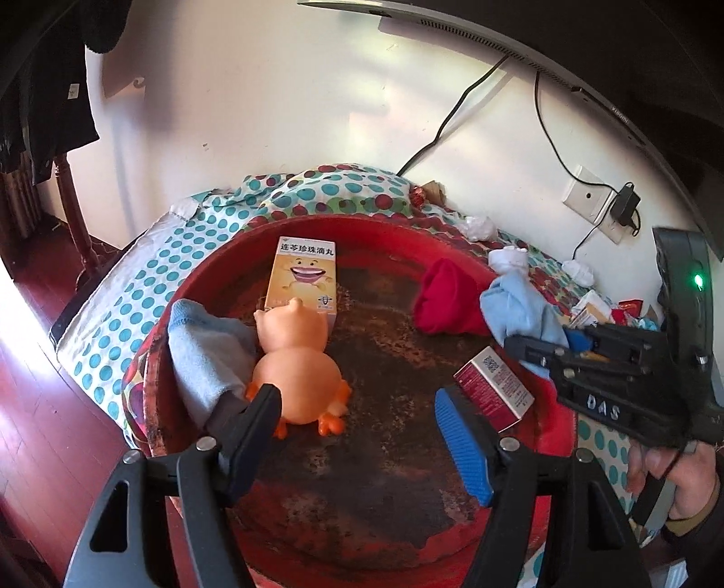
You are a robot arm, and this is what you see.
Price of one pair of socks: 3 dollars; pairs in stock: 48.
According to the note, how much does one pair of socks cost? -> 3 dollars
Does the camera see the big red basin at x=362, y=222 from a shorter distance than the yellow medicine box at x=301, y=280? Return a boolean. -> False
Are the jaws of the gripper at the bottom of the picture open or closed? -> The jaws are open, with a wide gap between them.
How far back from the lens is the maroon box at x=496, y=386? Tell me briefly. -> Close to 18.1 centimetres.
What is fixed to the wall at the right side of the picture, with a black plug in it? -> A power outlet.
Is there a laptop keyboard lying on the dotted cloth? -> No, there isn't.
Work out how far the orange rubber toy at x=297, y=361 is from the camera's viewpoint. Answer in a sentence. -> The camera is 14.6 centimetres from the orange rubber toy at x=297, y=361.
